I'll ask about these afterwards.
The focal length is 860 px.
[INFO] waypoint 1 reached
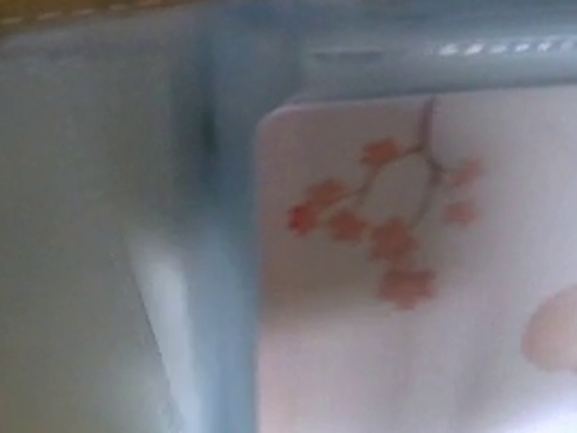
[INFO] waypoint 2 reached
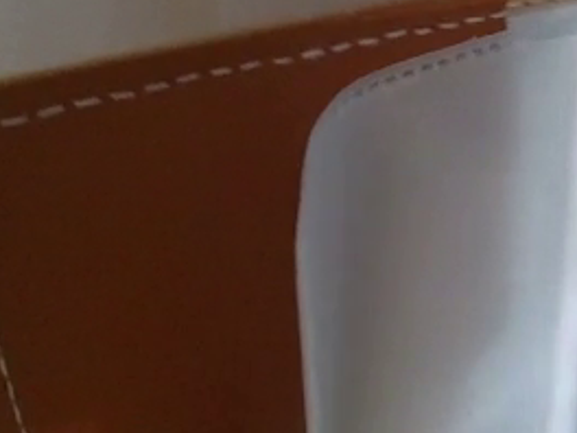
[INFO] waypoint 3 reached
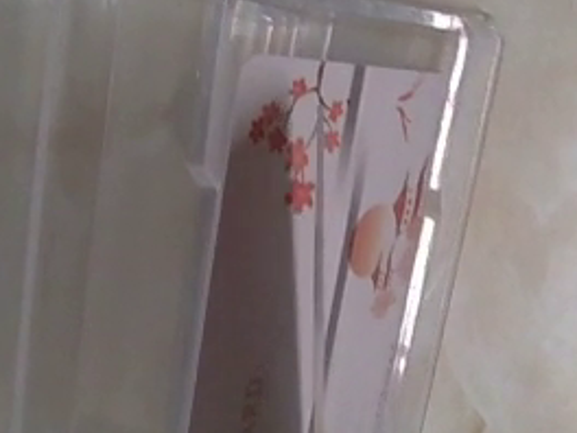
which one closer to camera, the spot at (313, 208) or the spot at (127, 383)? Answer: spot at (313, 208)
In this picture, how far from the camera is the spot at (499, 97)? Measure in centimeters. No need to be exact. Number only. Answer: 16
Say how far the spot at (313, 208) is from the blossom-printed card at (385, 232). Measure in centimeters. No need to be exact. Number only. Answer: 2
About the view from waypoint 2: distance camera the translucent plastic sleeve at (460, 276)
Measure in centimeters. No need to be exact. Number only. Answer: 11
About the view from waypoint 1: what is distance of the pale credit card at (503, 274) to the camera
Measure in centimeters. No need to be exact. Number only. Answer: 9
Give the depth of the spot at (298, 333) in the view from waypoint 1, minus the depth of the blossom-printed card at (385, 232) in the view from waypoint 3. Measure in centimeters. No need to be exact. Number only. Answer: -5
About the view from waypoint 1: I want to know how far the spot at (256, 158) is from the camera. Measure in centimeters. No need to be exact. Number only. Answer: 8
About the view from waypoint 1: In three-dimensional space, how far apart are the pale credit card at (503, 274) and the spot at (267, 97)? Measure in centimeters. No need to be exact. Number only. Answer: 3
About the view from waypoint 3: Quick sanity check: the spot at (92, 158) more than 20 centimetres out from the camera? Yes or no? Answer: no
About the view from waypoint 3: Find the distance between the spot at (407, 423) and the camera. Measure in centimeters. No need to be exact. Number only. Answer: 18
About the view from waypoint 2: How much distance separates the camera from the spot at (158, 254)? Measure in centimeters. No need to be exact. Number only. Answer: 11
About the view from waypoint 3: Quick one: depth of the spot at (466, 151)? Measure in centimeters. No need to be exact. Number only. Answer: 16
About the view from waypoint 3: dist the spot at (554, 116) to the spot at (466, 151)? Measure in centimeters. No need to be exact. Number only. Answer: 2
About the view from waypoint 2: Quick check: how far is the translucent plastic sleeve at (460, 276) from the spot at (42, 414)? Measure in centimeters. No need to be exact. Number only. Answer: 6
